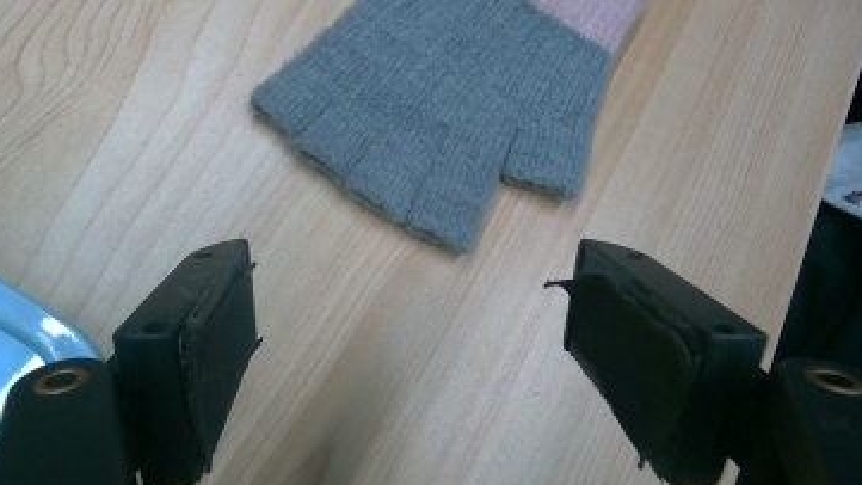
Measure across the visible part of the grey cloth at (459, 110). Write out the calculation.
Actual span ~ 11.2 cm
Edges: (328, 29), (579, 185)
Span in the image = sqrt((579 - 328)**2 + (185 - 29)**2) = 296 px
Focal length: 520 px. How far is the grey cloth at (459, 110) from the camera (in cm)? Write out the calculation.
Distance = focal length * actual span / span in the image = 520 * 11.2 / 296 = 19.7 cm
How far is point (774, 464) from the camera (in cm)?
6.6
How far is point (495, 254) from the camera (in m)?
0.183
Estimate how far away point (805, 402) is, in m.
0.064
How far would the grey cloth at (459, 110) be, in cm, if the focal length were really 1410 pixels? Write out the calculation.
Distance = focal length * actual span / span in the image = 1410 * 11.2 / 296 = 53.4 cm
